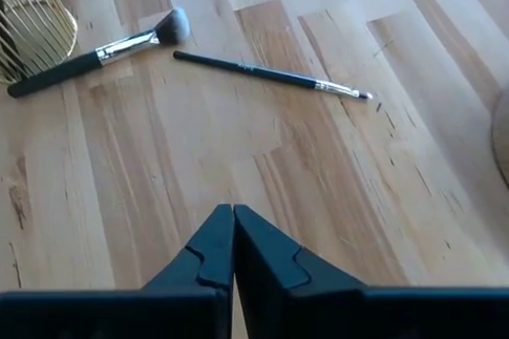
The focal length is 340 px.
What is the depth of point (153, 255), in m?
0.207
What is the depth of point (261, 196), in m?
0.216
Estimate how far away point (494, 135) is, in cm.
21.7
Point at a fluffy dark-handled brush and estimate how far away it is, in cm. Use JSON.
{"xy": [169, 33], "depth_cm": 25.2}
